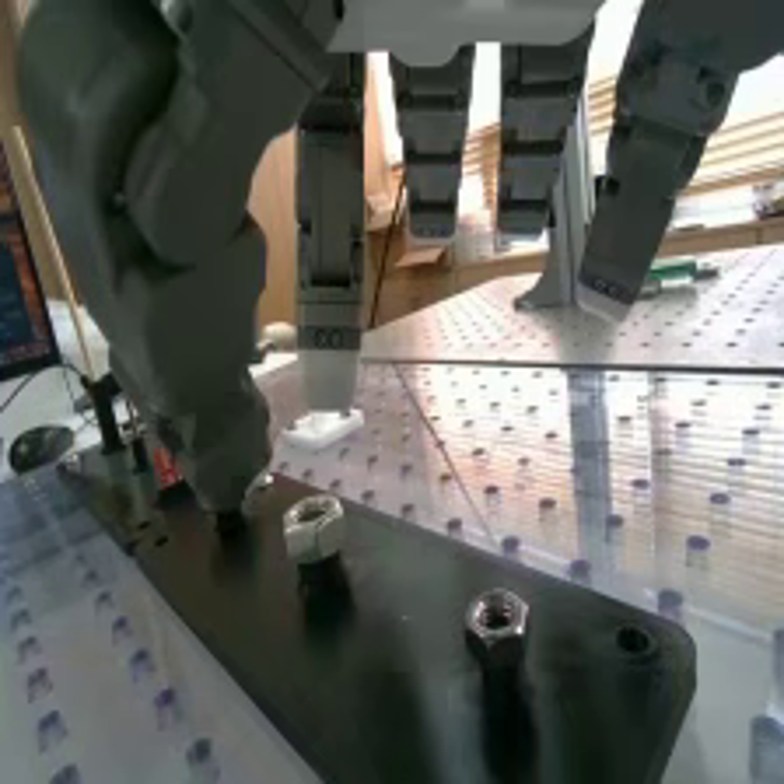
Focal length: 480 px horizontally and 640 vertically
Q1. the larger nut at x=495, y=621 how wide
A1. 11 mm

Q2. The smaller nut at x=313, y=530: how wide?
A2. 17 mm

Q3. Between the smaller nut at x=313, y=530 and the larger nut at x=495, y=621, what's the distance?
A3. 60 mm

